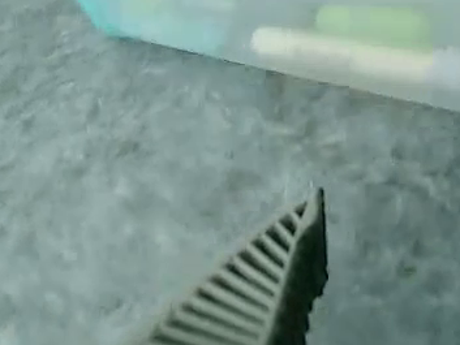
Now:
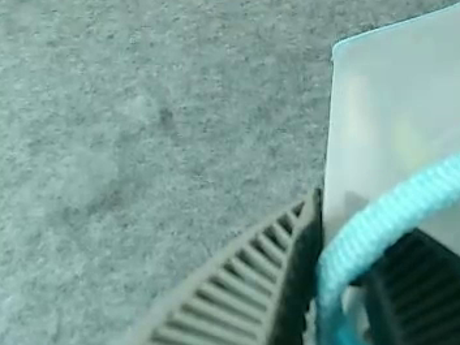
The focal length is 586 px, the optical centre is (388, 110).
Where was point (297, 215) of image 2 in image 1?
on the gripper
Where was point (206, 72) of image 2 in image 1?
out of view
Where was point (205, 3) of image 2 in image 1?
out of view
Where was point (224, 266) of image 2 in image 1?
on the gripper
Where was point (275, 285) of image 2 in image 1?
on the gripper
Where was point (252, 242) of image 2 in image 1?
on the gripper
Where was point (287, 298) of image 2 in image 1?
on the gripper
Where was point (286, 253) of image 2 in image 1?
on the gripper
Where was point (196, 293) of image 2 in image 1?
on the gripper
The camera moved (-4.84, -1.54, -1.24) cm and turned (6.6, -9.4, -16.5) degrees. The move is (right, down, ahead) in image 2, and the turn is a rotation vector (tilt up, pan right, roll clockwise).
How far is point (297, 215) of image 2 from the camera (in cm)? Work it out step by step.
In image 1: it moves with the camera, so can't triangulate
Depth ≈ 12.2 cm
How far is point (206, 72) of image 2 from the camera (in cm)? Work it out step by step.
In image 1: out of view, so can't triangulate
Depth ≈ 28.4 cm
